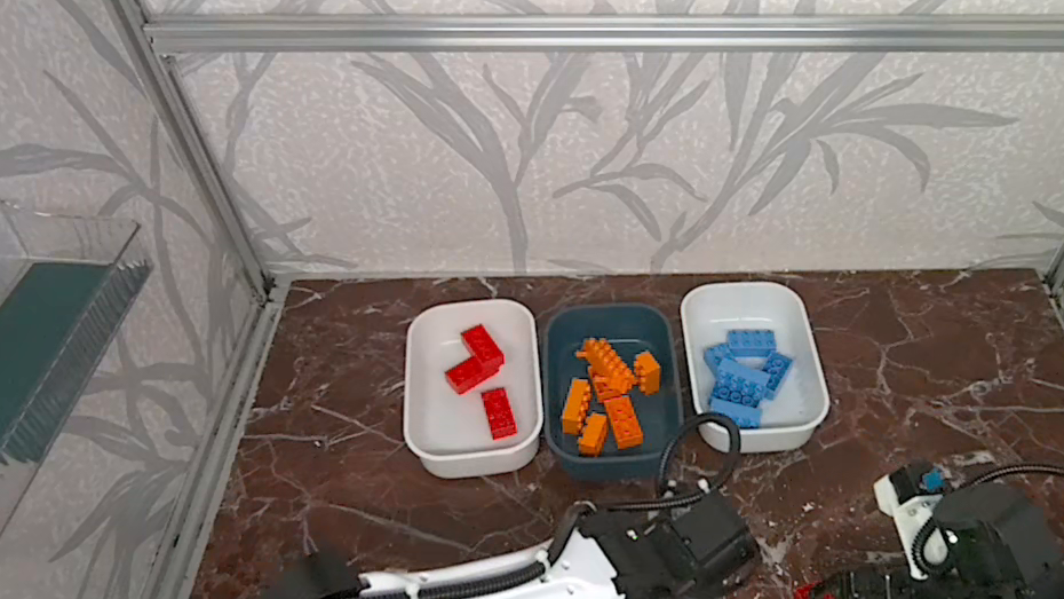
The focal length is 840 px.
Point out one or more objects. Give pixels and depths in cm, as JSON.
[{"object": "orange lego brick", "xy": [626, 424], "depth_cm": 104.6}, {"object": "red lego brick upright", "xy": [485, 362], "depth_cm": 109.1}, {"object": "blue lego brick", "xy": [776, 365], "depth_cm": 109.1}, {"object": "red lego brick", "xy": [469, 375], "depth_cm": 109.5}, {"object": "long orange lego brick", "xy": [604, 364], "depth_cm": 108.1}, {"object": "orange lego brick", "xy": [590, 443], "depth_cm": 101.5}]
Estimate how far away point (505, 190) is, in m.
1.158
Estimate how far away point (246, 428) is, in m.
1.075
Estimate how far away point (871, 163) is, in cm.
113.4
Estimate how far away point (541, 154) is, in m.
1.112
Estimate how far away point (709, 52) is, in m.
1.007
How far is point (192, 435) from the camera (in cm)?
110.1
